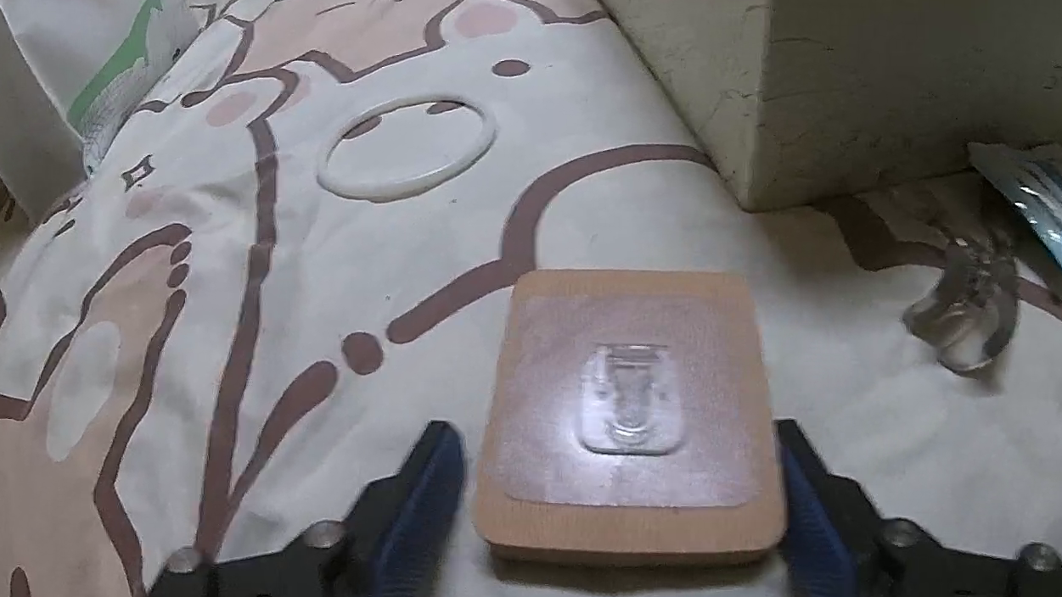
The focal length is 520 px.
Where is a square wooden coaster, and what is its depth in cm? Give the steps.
Location: (629, 432)
Opposite edges: (489, 418), (771, 418)
Apparent span = 771 − 489 = 282 px
True span ≈ 6.1 cm
Distance = focal length × true span ÷ apparent span = 520 × 6.1 ÷ 282 = 11.2 cm
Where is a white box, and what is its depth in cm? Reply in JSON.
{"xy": [841, 18], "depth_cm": 12.1}
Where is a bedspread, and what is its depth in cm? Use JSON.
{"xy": [219, 343], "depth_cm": 13.6}
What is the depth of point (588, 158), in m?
0.20
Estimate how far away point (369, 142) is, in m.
0.21
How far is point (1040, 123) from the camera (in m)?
0.17
